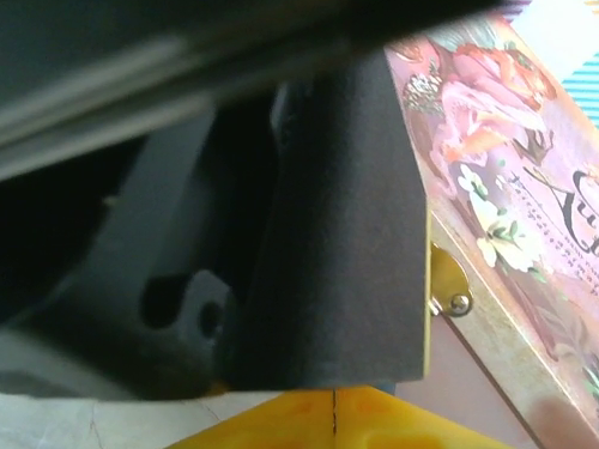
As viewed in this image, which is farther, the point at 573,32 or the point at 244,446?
the point at 573,32

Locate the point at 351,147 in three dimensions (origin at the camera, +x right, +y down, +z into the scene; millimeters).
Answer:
(7, -10, 62)

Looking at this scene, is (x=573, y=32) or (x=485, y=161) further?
(x=573, y=32)

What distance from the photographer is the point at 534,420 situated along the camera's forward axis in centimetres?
11.8

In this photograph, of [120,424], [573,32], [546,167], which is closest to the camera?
[120,424]

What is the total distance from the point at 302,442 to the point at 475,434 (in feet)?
0.084

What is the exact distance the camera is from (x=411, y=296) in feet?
0.247

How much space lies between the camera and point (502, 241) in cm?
13.8

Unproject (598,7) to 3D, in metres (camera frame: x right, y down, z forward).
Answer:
(0.296, -0.215, 0.447)

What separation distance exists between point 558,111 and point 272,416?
0.207 meters

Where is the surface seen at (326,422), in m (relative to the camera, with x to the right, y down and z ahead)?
(0.004, 0.031, 0.073)

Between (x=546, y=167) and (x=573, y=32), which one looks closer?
(x=546, y=167)

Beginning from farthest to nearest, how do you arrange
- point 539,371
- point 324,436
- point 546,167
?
1. point 546,167
2. point 539,371
3. point 324,436

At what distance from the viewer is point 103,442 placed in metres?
0.138

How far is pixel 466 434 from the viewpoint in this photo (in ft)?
0.221

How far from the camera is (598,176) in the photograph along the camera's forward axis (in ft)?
0.662

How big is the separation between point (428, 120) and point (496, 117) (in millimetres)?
40

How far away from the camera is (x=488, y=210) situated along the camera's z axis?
143mm

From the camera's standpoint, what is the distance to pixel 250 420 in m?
0.075

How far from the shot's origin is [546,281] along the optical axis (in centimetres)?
13.9

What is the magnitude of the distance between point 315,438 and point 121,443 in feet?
0.312

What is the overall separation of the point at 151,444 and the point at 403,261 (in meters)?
0.110

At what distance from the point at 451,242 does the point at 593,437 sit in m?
0.060
